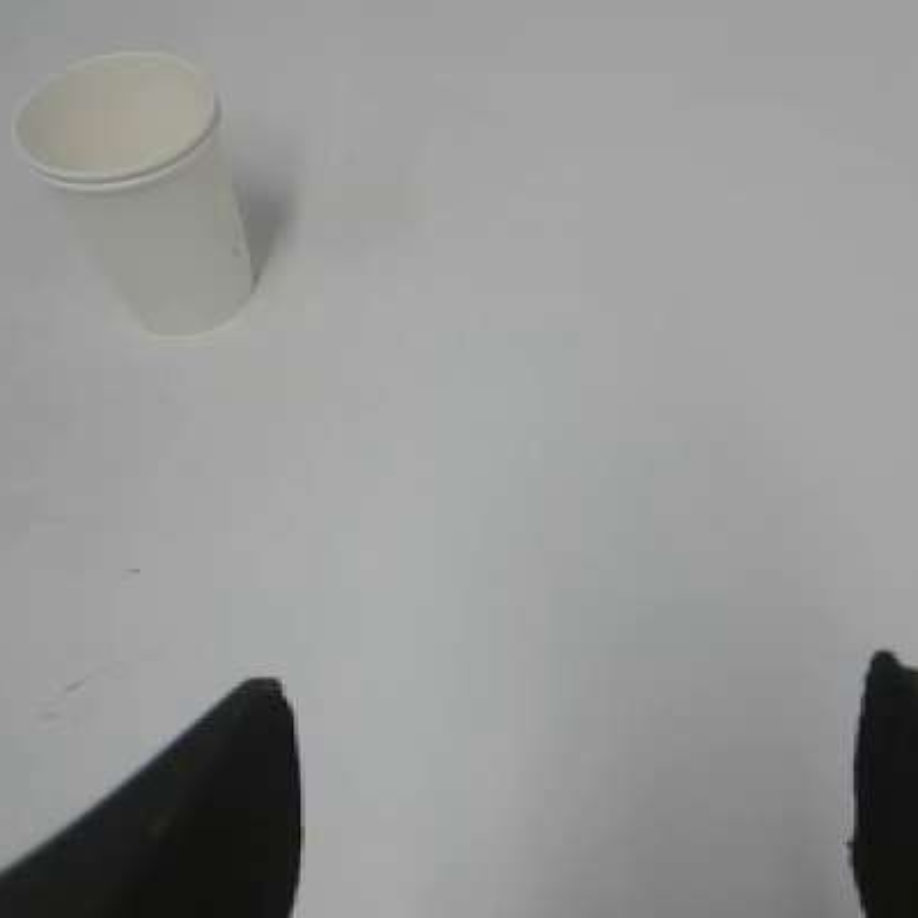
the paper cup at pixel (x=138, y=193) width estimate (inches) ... 2
